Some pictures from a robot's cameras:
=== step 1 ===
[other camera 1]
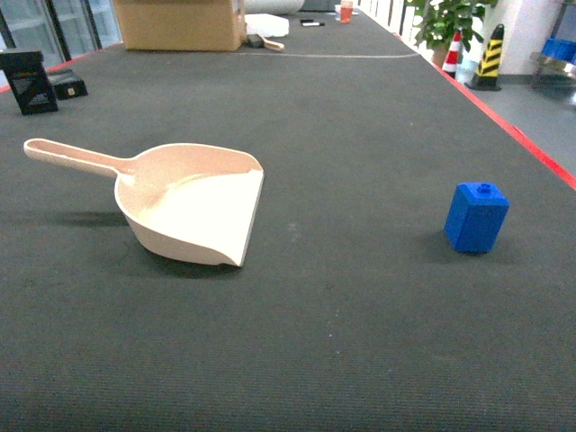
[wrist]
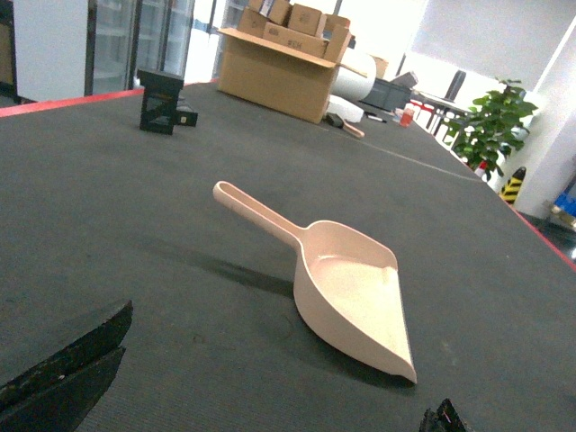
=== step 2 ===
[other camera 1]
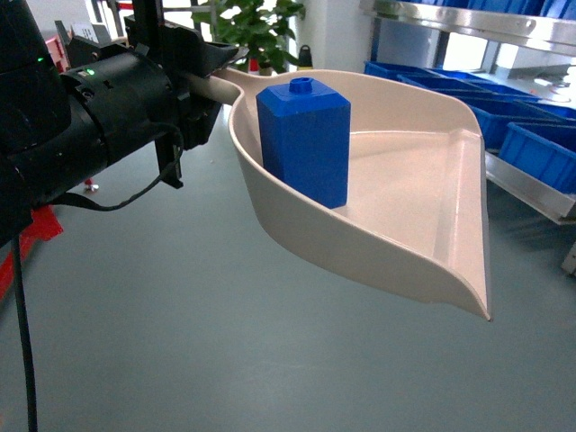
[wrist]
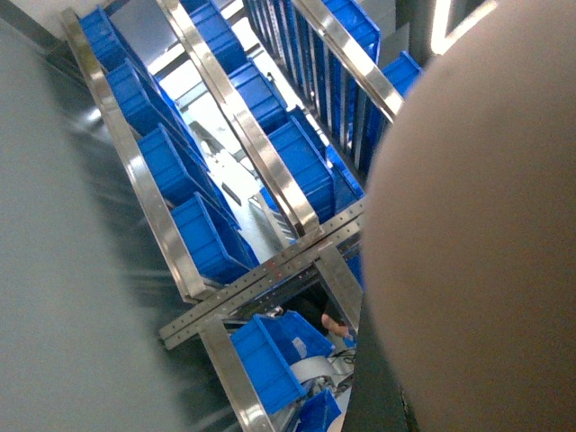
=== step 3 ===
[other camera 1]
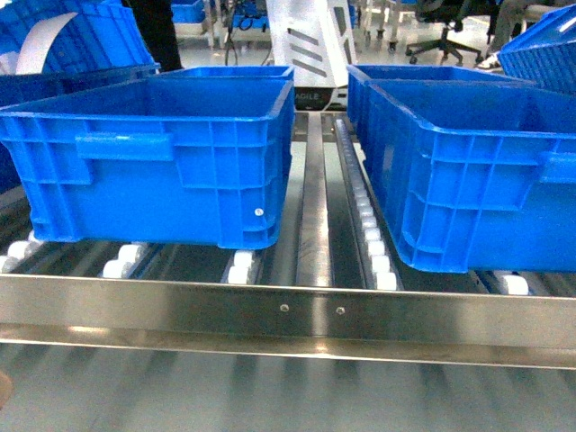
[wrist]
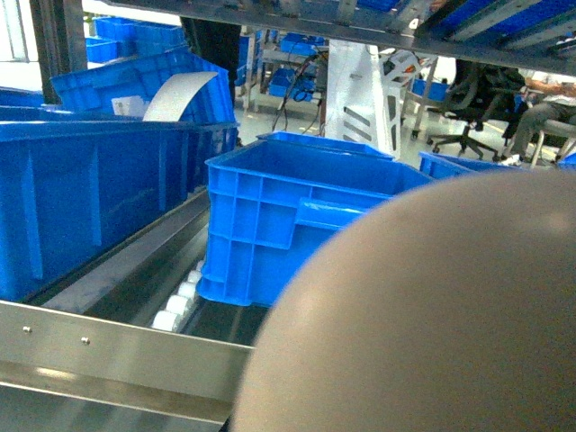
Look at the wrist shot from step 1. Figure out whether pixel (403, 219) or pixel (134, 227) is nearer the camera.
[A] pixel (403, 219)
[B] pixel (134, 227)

B

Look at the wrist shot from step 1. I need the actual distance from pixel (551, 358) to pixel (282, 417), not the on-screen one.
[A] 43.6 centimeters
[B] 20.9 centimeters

A

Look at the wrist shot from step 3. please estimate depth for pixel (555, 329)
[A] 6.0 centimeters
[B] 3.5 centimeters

A

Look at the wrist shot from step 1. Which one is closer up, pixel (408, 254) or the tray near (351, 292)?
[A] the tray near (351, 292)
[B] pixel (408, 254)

A

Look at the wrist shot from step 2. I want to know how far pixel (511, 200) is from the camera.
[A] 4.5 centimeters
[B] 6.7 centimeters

A

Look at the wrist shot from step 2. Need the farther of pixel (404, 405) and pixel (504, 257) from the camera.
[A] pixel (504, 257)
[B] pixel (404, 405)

B

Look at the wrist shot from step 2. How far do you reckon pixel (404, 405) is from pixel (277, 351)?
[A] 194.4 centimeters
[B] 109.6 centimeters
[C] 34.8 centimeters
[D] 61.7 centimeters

B

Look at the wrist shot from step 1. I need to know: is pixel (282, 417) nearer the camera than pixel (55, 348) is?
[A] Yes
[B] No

B

